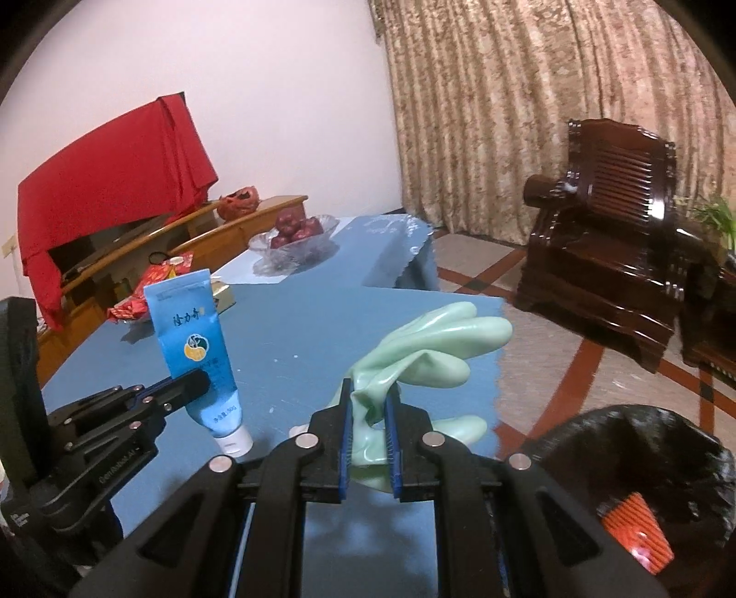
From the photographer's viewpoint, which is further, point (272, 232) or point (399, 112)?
point (399, 112)

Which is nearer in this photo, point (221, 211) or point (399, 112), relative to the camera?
point (221, 211)

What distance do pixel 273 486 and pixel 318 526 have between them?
0.22 metres

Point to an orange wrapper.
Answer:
(634, 533)

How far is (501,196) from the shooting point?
5.978 ft

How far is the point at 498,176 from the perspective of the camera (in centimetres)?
175.8

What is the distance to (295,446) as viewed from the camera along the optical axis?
7.3cm

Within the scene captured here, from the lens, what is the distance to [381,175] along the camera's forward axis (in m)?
2.29

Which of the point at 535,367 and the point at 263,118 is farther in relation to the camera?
the point at 263,118

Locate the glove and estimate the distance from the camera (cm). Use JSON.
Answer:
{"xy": [414, 359], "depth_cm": 12.6}

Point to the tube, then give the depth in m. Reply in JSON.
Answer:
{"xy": [193, 340], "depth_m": 0.157}

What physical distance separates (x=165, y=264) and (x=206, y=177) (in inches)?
29.79

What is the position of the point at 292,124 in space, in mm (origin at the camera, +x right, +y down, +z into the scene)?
(-531, -1324, 1610)

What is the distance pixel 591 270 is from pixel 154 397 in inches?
50.24

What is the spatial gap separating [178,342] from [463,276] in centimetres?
162.4

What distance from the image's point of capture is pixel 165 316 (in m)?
0.14

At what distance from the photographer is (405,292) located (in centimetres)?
50.5

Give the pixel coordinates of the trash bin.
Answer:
(644, 441)

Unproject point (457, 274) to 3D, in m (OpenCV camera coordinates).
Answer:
(0.538, -0.238, 1.638)

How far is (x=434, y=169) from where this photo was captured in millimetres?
2134

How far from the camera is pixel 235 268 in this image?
33.44 inches
